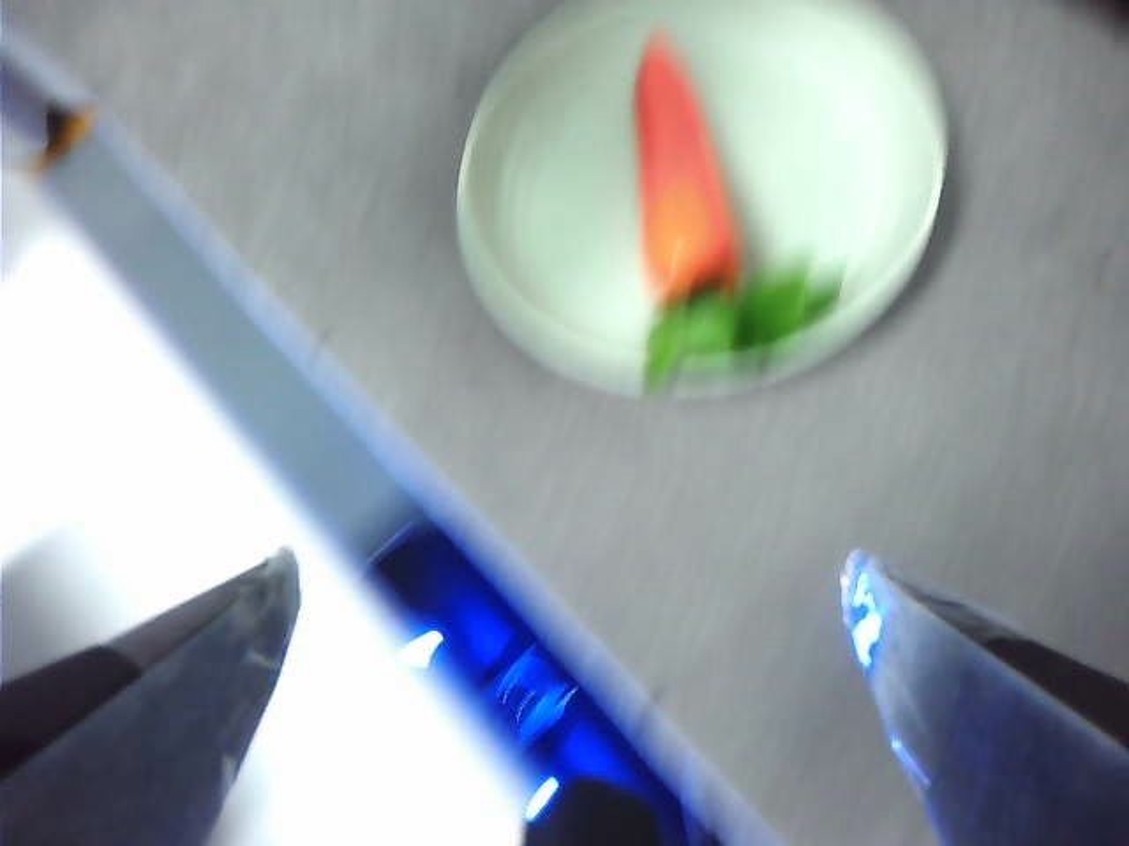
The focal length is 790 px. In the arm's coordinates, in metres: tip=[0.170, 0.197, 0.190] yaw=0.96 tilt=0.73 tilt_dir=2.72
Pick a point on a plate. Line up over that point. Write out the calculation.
Plate: pixel (849, 124)
Where the gripper would land: (650, 649)
Error right in the picture ≈ 0.088 m
Error up in the picture ≈ 0.214 m
Picture right, in the arm's axes = (cos(yaw), sin(yaw)) = (cos(0.96), sin(0.96)) = (0.574, 0.819)
Picture up, in the arm's axes = (-sin(yaw), cos(yaw)) = (-0.819, 0.574)
Move = error right × picture right + error up × picture up = 0.088 × (0.574, 0.819) + 0.214 × (-0.819, 0.574) = (-0.125, 0.195) m
Goal = tip + move = (0.170, 0.197) + (-0.125, 0.195) = (0.045, 0.392) m
Length of the move = √((-0.125)² + 0.195²) = 0.232 m
Lined up to begin with (within 0.02 m)? 0.232 ≥ 0.02, so no
